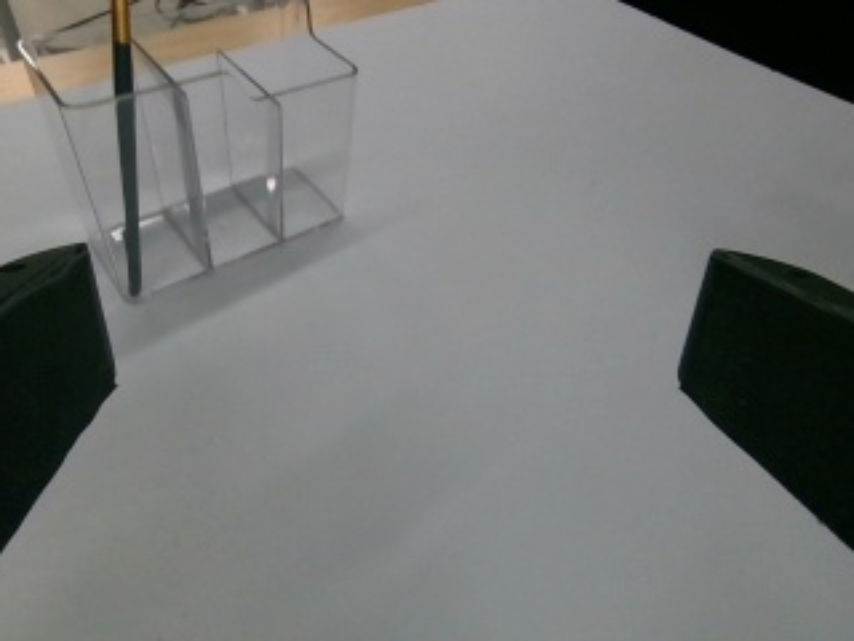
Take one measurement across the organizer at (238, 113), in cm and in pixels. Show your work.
True span: about 12.8 cm
Edges: (70, 174), (356, 70)
Apparent span = sqrt((356 - 70)^2 + (174 - 70)^2) = 304 px
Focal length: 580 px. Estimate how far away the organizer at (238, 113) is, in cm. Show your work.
Distance from the camera = focal length * true span / apparent span = 580 * 12.8 / 304 = 24.4 cm
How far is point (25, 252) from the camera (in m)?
0.29
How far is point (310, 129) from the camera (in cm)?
26.5
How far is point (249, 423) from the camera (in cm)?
23.6
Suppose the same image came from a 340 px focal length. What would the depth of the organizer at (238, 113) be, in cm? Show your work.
Distance from the camera = focal length * true span / apparent span = 340 * 12.8 / 304 = 14.3 cm
